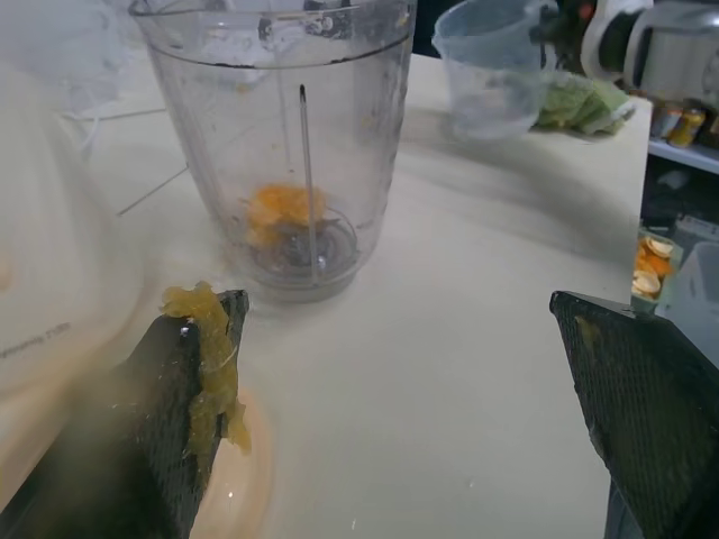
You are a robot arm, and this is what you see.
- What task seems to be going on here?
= Someone seems to be preparing fruit or other food for blending or juicing.
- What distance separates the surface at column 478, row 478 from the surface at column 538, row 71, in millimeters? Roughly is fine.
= 339
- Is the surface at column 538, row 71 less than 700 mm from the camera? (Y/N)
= Y
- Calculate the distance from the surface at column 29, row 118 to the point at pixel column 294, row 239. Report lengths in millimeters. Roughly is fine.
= 134
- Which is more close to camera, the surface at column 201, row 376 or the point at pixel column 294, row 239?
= surface at column 201, row 376
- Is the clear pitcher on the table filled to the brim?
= No, it is nearly empty.
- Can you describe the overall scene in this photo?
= A clear, tapered pitcher with some orange pulp at the bottom stands on a white table, between two dark gripper fingers. Yellowish pulp clings to the left finger, and a translucent plastic container sits farther back beside something leafy and green. Off the right side of the table, a container of orange and pale pieces can be seen lower down.
